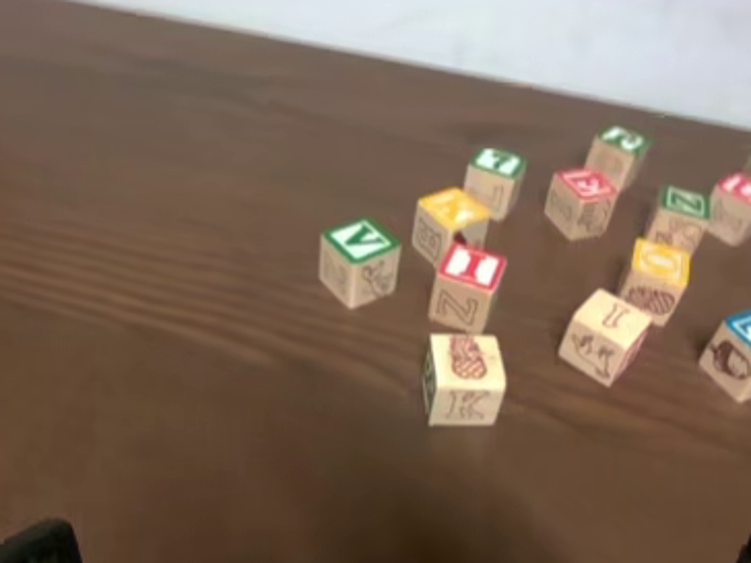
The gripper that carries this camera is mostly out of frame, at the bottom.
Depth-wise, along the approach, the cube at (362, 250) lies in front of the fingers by 24.5 centimeters.
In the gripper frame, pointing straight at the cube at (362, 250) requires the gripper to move down.
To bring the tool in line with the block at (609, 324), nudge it right.
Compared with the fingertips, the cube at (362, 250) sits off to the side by 2.1 centimeters left.
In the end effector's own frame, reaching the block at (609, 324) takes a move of 9.7 centimeters right, 6.8 centimeters down and 21.3 centimeters forward.
